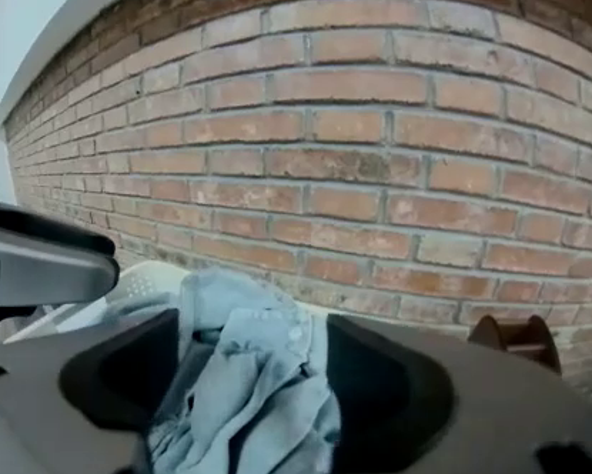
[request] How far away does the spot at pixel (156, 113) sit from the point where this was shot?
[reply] 34.0 cm.
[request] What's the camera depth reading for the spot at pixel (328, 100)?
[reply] 27.8 cm from the camera.
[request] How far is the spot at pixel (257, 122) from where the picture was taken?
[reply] Somewhere near 31.2 cm.
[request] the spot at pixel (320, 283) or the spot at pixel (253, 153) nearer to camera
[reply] The spot at pixel (253, 153) is nearer.
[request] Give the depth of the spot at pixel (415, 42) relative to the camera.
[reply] Roughly 21.7 cm from the viewpoint.
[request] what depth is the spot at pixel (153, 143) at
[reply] It's roughly 36.8 cm from the lens.
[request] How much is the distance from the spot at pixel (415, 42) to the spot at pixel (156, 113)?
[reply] Looks like 47.7 cm.
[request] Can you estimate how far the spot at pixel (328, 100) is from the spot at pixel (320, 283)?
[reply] About 30.6 cm.
